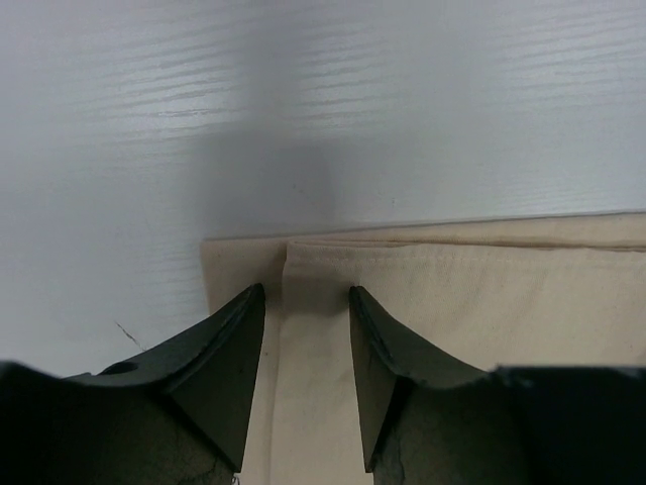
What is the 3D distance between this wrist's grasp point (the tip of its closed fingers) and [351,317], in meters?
0.021

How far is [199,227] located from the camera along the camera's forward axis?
142mm

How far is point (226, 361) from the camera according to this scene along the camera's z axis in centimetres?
9.1

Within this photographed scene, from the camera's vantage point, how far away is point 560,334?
0.592ft

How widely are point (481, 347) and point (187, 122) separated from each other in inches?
5.98

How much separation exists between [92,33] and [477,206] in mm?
140

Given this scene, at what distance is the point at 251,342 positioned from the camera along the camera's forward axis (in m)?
0.123

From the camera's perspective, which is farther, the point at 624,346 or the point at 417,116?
the point at 624,346

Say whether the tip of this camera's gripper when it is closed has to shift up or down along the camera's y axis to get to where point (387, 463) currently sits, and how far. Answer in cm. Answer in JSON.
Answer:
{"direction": "down", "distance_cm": 2.0}

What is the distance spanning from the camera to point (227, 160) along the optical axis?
13.4 centimetres

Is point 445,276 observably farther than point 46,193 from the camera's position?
Yes

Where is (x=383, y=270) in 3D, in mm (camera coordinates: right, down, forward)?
(24, 9, 155)

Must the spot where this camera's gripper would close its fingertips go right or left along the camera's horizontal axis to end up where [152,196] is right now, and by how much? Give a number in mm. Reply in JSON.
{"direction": "left", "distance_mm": 53}

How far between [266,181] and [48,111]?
70 mm

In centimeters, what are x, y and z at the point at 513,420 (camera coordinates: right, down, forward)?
(1.5, 1.4, 3.1)

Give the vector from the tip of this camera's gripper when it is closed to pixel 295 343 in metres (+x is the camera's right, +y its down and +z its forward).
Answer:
(-0.006, 0.023, 0.016)

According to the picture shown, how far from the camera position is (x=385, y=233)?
0.496 feet

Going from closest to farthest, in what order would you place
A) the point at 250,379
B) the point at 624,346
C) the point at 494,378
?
the point at 494,378, the point at 250,379, the point at 624,346

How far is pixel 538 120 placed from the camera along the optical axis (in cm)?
14.1

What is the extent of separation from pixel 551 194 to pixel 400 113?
7.0 cm

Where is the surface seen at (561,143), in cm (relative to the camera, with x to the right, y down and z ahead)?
(8.9, -3.8, 14.6)

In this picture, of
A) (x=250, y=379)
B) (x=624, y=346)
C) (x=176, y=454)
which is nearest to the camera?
(x=176, y=454)

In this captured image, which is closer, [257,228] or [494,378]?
[494,378]

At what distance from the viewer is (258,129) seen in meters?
0.131

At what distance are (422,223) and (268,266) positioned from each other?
0.061m

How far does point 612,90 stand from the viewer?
14.0 cm
